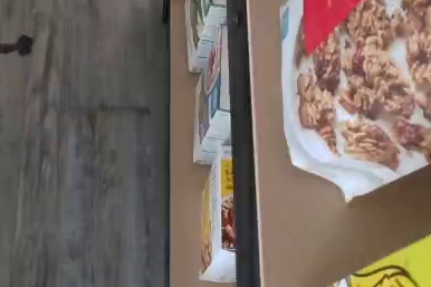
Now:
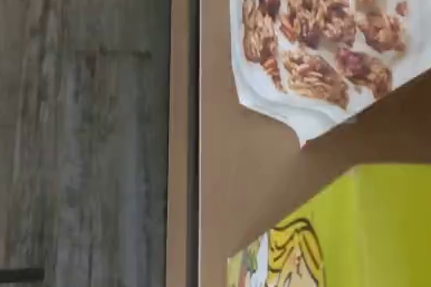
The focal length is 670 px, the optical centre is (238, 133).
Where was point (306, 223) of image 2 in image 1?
[399, 270]
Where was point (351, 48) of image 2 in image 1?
[408, 120]
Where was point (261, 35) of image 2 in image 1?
[319, 106]
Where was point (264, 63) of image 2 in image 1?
[319, 130]
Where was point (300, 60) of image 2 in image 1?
[358, 129]
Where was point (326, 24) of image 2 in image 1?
[386, 100]
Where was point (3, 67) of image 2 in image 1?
[6, 124]
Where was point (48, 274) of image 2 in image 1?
out of view
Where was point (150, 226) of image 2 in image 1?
[151, 278]
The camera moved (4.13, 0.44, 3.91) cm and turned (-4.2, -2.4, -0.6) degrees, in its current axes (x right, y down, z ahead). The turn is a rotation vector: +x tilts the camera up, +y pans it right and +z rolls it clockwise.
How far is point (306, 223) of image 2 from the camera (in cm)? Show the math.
Match in image 1: (399, 270)
Lens distortion: small
Without the rotation = (399, 270) rotated by (4.2, 2.4, 0.6) degrees = (426, 223)
Disparity in x = 426 - 306 = 120 px
Pixels from centre = 426 - 238 = 188 px
Depth = (focal length · move right - pixels from centre · move ahead) / disparity = (670 · 4.13 - 188 · 3.91) / 120 = (2767.1 - 735.08) / 120 = 2032.02 / 120 = 16.9 cm
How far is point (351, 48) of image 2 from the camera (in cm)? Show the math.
Match in image 1: (408, 120)
Lens distortion: small
Without the rotation = (408, 120) rotated by (4.2, 2.4, 0.6) degrees = (439, 72)
Disparity in x = 439 - 351 = 88 px
Pixels from centre = 439 - 238 = 201 px
Depth = (focal length · move right - pixels from centre · move ahead) / disparity = (670 · 4.13 - 201 · 3.91) / 88 = (2767.1 - 785.91) / 88 = 1981.19 / 88 = 22.5 cm
